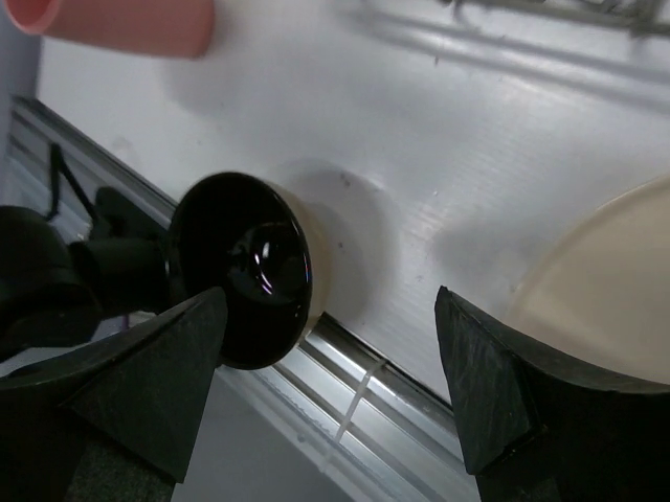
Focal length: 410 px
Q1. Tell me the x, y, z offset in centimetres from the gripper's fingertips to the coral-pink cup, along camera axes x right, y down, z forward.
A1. (-11.8, -15.7, 10.5)

